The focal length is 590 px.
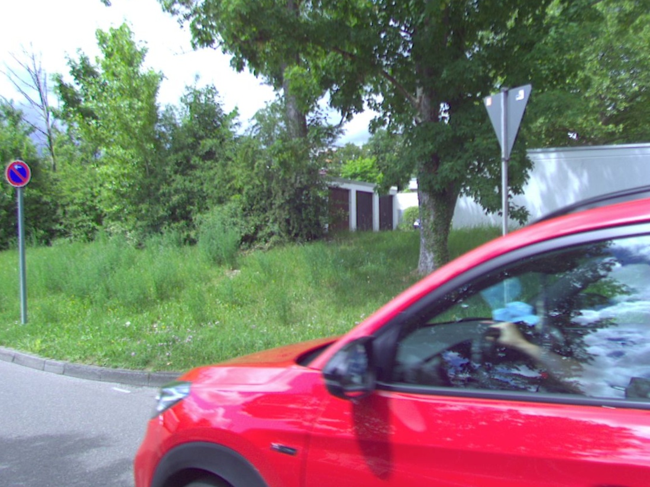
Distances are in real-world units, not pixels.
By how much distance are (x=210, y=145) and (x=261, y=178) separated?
1662 mm

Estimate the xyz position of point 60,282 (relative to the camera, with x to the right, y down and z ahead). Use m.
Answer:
(-5.53, 0.80, 12.43)

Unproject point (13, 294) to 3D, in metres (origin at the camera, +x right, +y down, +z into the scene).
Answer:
(-7.13, 1.12, 13.64)

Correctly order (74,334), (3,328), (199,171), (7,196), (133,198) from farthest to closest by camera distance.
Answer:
1. (7,196)
2. (133,198)
3. (199,171)
4. (3,328)
5. (74,334)

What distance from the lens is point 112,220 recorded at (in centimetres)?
2016

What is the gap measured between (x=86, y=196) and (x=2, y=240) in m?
3.80

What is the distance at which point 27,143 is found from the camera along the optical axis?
2216cm

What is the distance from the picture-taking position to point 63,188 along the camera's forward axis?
23.1m

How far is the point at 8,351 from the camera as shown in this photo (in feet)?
29.5

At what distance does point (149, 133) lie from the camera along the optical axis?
16426mm

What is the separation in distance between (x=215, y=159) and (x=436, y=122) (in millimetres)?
8469

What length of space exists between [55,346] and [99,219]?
14770mm

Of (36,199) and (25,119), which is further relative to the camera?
(25,119)

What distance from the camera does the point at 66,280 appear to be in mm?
12026

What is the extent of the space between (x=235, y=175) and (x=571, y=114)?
27.7ft

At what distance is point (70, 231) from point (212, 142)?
29.4 feet

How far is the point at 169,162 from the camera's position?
1656 centimetres

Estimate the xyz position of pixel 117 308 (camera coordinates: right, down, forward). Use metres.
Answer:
(-3.80, 1.17, 10.87)

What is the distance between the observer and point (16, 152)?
75.1ft

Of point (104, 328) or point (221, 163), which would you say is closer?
point (104, 328)

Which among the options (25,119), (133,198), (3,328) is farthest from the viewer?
(25,119)

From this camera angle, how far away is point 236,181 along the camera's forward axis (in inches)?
558

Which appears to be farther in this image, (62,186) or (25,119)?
(25,119)
